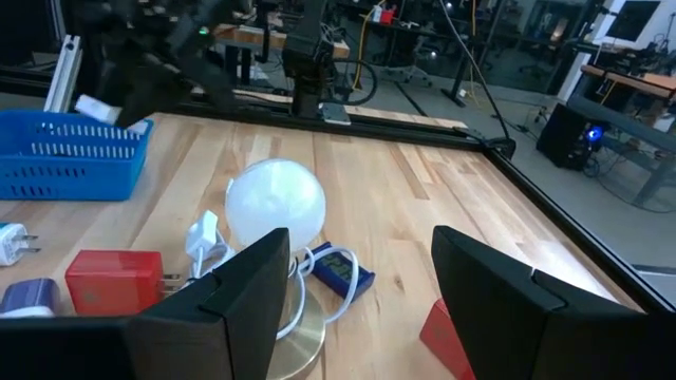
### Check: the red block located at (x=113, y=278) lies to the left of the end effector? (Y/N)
Y

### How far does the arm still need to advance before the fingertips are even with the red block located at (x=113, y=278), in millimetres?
108 mm

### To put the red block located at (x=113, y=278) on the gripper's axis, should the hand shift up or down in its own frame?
down

